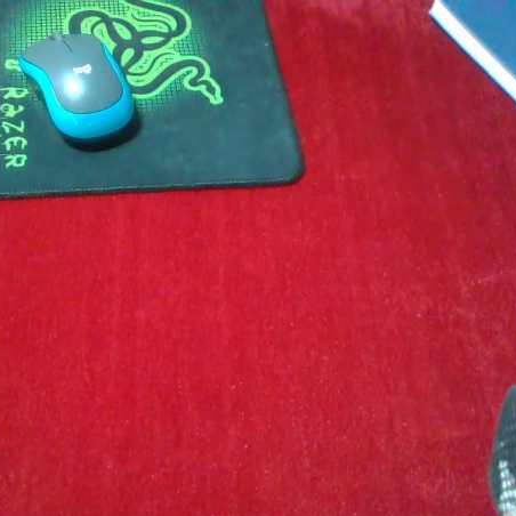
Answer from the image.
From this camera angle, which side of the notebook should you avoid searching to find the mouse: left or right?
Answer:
Right
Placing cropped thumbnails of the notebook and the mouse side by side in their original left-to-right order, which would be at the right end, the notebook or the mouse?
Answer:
The notebook
